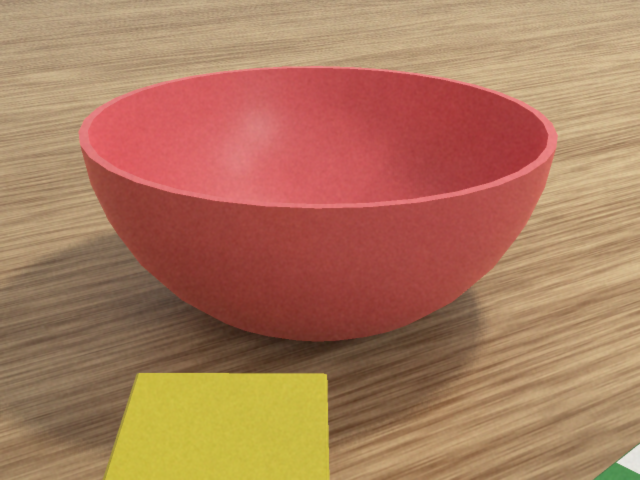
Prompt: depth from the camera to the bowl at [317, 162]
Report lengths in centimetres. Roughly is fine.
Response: Its depth is about 40 cm.

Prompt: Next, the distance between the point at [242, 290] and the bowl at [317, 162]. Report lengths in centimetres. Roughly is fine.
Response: About 13 cm, straight-line.

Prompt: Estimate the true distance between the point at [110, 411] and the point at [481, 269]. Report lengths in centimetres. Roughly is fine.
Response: I get 12 cm.

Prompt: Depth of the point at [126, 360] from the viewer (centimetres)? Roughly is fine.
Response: Around 31 cm.

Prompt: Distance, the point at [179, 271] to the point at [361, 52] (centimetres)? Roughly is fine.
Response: Best guess: 47 cm.

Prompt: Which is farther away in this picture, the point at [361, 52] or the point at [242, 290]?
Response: the point at [361, 52]

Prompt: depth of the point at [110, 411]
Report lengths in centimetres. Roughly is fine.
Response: It's roughly 28 cm from the lens.

